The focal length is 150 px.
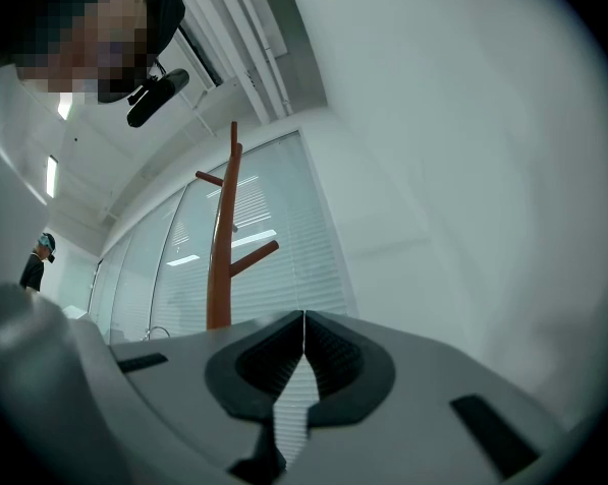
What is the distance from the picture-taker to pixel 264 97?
3.016ft

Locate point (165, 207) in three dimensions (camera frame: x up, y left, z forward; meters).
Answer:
(0.262, 1.089, 0.952)

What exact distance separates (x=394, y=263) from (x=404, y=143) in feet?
1.175

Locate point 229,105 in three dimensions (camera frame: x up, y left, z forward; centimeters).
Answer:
(144.4, 79.2, 118.9)

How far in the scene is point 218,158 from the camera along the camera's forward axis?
1017 millimetres

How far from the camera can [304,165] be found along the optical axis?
68.8cm

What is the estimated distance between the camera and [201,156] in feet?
3.920

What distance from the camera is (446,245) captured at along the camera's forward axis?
31.3 centimetres

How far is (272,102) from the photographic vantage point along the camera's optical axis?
91.9 centimetres

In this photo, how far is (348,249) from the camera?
1.478 feet

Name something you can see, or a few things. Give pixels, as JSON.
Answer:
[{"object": "person", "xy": [38, 259]}]

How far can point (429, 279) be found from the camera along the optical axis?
344mm

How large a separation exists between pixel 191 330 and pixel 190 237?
1.448ft

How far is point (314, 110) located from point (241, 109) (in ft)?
2.911

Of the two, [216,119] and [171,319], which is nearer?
[171,319]

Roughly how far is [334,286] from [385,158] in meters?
0.502

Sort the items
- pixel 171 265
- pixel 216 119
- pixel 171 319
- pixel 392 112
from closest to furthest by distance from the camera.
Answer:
pixel 392 112 < pixel 171 319 < pixel 171 265 < pixel 216 119

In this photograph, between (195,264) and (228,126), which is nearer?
(195,264)
